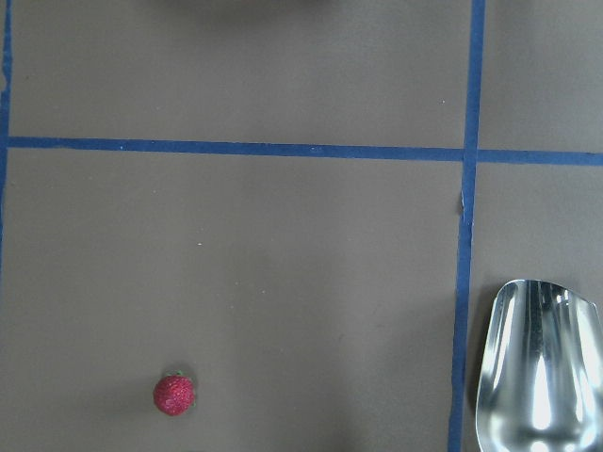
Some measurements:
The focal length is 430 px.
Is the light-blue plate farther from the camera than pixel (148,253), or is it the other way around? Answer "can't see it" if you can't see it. can't see it
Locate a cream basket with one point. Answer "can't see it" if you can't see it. can't see it
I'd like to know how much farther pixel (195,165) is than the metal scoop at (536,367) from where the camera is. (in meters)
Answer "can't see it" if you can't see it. 0.05
